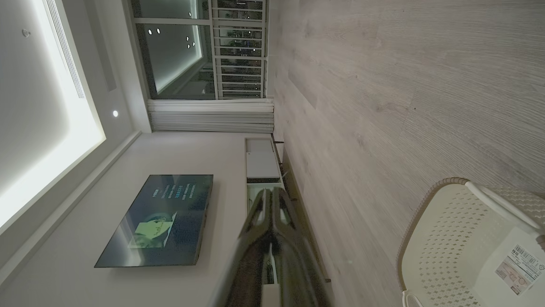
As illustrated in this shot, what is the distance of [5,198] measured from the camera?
1.963m

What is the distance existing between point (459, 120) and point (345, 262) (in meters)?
0.930

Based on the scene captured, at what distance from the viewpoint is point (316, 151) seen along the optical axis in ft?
5.554

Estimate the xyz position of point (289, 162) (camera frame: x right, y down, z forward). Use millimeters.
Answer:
(196, 111, 2744)

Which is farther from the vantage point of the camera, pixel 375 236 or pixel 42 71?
pixel 42 71

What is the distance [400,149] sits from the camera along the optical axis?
765mm

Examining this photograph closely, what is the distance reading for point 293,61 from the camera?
8.042ft

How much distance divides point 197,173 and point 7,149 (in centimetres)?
178.8

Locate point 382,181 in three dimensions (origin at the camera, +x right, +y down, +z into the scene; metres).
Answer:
(0.408, 0.103, 0.875)

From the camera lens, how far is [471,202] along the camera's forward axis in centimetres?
43.5

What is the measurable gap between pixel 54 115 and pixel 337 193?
3370mm

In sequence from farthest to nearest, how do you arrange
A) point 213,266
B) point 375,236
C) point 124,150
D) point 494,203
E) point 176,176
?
1. point 124,150
2. point 176,176
3. point 213,266
4. point 375,236
5. point 494,203

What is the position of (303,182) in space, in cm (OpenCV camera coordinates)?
(27.5, 26.1, 209.2)

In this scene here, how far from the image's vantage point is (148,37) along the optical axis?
157.84 inches

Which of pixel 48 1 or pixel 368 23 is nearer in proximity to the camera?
pixel 368 23

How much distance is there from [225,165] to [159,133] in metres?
1.654

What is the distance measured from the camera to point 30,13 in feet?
8.173

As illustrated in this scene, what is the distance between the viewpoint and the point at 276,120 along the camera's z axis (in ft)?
11.960

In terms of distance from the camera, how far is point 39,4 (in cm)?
256.9

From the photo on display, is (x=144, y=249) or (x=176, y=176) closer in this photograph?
(x=144, y=249)

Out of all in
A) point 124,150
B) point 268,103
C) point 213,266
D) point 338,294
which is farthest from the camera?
point 268,103

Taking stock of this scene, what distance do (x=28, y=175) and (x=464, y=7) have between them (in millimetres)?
3383

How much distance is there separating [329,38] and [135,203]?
210.2 cm
